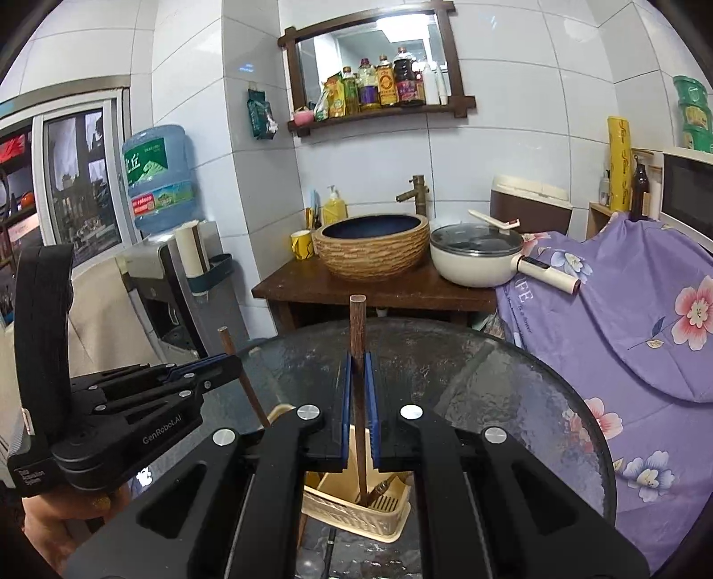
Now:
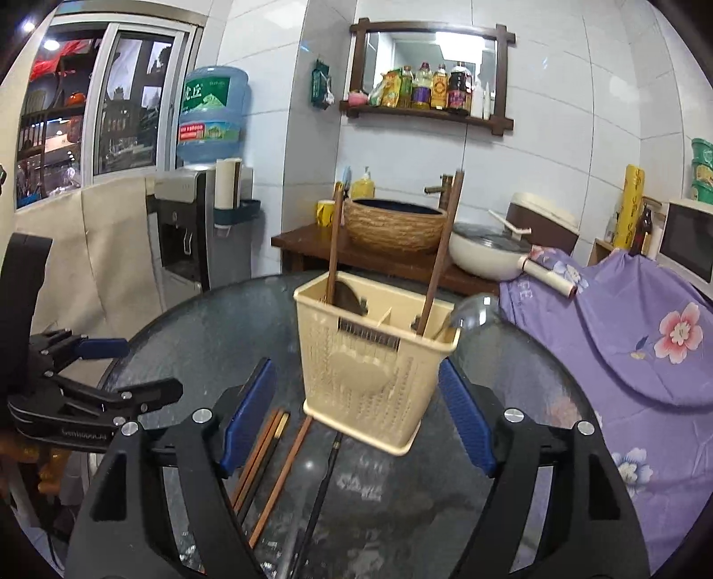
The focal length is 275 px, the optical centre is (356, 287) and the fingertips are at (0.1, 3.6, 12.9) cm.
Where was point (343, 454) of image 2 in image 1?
[338, 547]
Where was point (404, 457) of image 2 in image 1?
[396, 542]
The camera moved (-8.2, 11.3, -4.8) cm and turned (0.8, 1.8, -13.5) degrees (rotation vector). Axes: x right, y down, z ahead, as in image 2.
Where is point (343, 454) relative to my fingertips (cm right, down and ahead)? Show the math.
Match in image 1: (338, 547)
Lens distortion: too large to triangulate
Depth ≈ 25.0 cm
Right of the camera ≈ -1.4 cm
Down from the camera ≈ 17.6 cm
Offset = (right, down, depth) − fingertips = (-1.4, 17.6, 25.0) − (0.1, 3.6, 12.9) = (-1.5, 14.0, 12.1) cm
Would closing now pinch that exact spot? no
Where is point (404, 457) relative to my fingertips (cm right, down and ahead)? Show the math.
Match in image 1: (396, 542)
Lens distortion: too large to triangulate
Depth ≈ 25.1 cm
Right of the camera ≈ 5.2 cm
Down from the camera ≈ 18.3 cm
Offset = (right, down, depth) − fingertips = (5.2, 18.3, 25.1) − (0.1, 3.6, 12.9) = (5.1, 14.7, 12.2) cm
Would closing now pinch that exact spot? no
